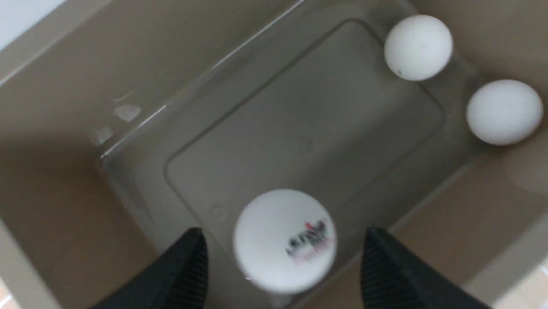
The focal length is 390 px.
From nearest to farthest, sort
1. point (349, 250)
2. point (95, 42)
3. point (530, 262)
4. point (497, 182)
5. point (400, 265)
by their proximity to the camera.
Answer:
point (400, 265), point (530, 262), point (95, 42), point (497, 182), point (349, 250)

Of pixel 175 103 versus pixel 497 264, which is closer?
pixel 497 264

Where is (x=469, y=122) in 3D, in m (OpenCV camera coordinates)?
(0.123, -0.023, 0.246)

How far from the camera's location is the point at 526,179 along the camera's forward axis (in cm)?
20.4

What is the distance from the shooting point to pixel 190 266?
97mm

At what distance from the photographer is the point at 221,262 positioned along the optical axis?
25.4cm

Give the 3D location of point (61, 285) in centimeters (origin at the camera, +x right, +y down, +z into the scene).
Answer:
(-9.7, 5.7, 17.5)

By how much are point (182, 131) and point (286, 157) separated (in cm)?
7.5

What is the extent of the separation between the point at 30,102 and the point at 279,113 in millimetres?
145

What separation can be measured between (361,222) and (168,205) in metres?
0.13

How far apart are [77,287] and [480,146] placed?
0.25m

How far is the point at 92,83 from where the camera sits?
20.8cm

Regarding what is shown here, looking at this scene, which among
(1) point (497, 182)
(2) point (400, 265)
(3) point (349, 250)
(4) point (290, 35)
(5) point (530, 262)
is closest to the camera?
(2) point (400, 265)

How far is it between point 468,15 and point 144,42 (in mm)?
197

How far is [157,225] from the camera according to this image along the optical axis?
25.9cm

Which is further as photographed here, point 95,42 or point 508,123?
point 508,123

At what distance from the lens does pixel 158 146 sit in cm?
26.6

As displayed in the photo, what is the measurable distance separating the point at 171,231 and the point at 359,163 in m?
0.13

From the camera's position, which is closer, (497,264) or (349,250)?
(497,264)

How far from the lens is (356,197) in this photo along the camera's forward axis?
0.26 m

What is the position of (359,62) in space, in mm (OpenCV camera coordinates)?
(58, -68, 270)

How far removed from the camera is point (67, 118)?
0.22 meters

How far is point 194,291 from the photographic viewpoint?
0.10m
